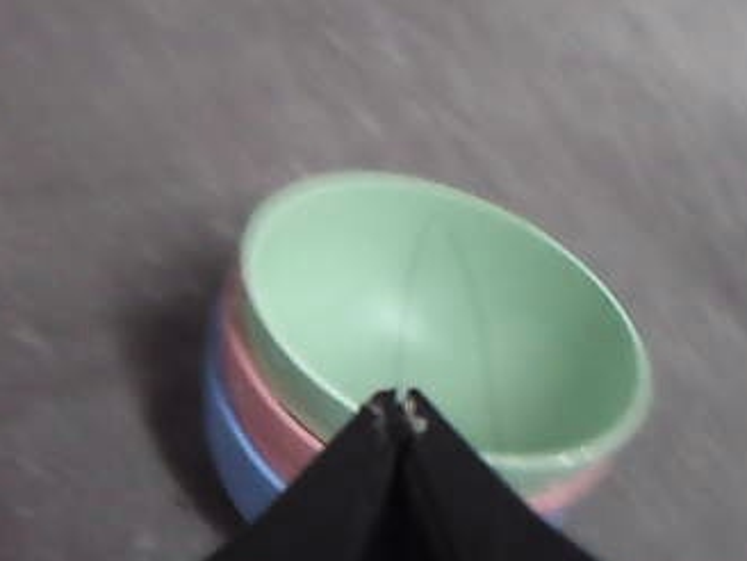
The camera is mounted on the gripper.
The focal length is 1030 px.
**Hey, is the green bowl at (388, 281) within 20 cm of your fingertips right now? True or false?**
False

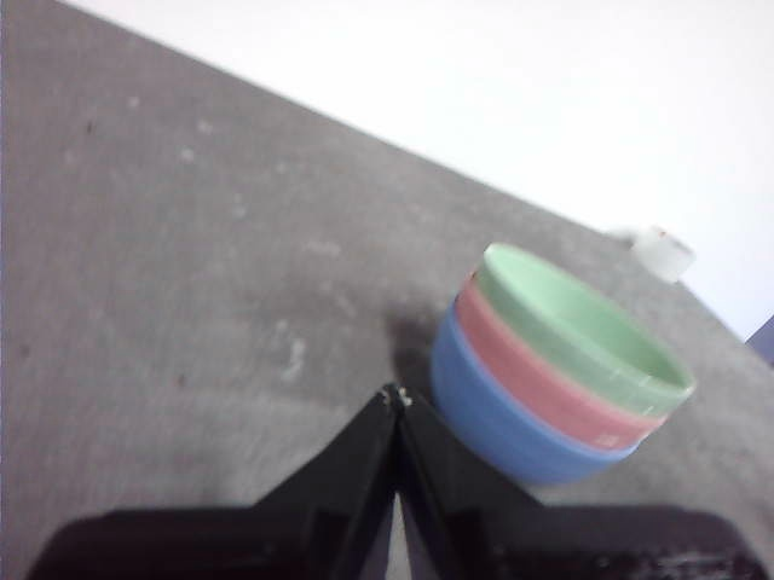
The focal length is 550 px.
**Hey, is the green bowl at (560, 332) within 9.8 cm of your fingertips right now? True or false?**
False

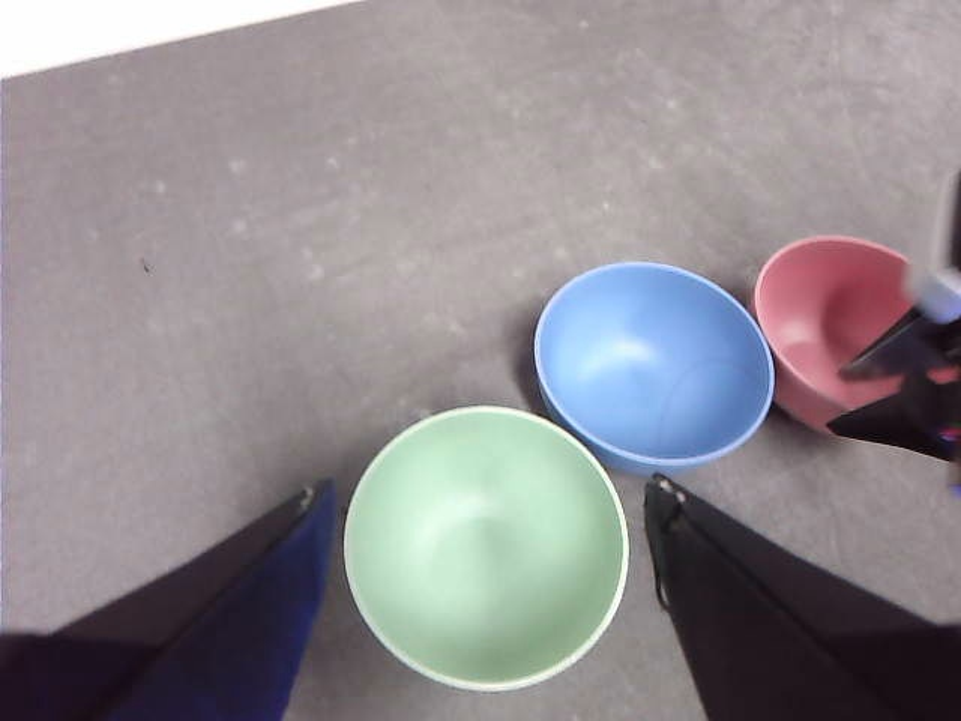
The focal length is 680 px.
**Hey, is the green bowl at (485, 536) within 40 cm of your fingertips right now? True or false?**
True

